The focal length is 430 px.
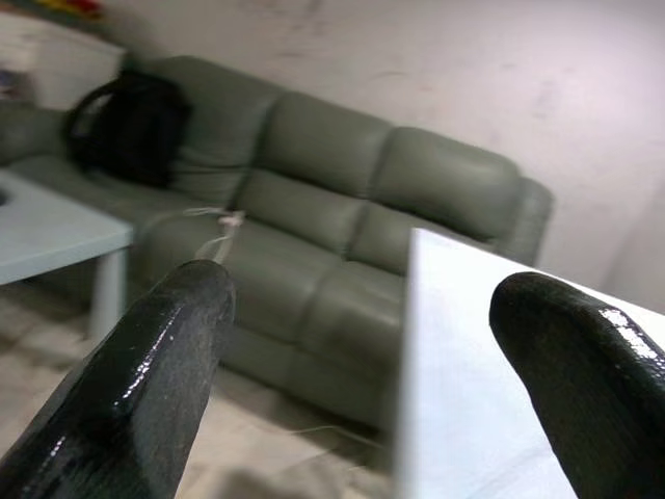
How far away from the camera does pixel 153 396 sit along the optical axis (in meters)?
0.061

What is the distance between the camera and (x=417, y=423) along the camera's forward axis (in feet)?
0.912

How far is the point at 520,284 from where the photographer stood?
0.095 m

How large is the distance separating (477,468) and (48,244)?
36.50 inches

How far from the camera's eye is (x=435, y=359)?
0.376 m

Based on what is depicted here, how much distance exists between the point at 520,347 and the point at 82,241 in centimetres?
100.5

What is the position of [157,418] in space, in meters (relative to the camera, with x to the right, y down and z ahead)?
(-0.027, 0.025, 0.063)

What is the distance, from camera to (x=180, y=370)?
70 millimetres

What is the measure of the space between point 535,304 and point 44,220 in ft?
3.572

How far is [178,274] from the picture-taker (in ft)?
0.285

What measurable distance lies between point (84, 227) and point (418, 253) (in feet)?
2.494

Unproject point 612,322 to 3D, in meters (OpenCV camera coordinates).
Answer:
(0.046, 0.012, 0.071)

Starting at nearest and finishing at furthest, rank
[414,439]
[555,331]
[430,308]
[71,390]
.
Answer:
[71,390], [555,331], [414,439], [430,308]

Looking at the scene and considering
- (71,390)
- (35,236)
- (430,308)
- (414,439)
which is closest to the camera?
(71,390)

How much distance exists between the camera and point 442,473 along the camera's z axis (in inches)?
9.45

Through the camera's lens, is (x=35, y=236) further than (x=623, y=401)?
Yes

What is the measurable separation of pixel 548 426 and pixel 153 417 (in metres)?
0.071

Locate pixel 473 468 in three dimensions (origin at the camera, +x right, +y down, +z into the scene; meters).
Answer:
(0.082, 0.132, 0.255)

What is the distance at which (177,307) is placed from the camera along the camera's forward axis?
72 mm

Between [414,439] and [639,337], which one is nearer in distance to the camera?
[639,337]

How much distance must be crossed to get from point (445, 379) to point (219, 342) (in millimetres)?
291

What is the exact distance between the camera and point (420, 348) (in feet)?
1.263

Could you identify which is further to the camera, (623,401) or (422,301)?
(422,301)
